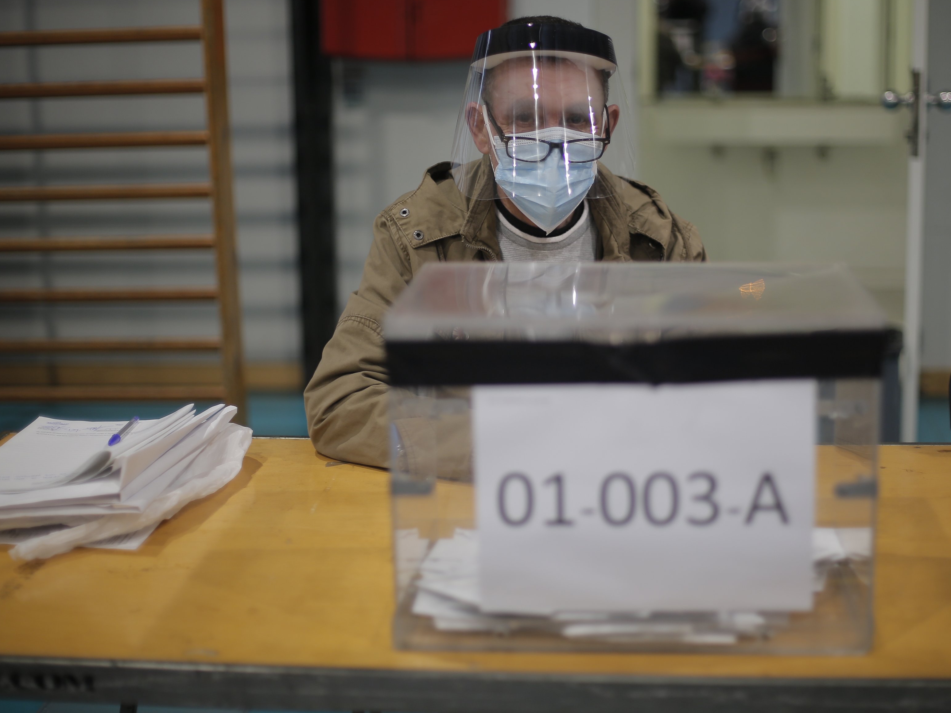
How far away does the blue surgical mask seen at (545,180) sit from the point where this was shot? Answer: 147.6 cm.
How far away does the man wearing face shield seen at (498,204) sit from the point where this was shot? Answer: 159.1 cm.
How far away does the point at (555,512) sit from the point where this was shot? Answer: 90.9 cm.
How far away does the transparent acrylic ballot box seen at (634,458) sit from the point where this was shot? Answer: 90.3 cm.
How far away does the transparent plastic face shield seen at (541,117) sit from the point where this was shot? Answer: 147.2 cm.
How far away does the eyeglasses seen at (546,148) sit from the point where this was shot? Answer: 146.5 cm.
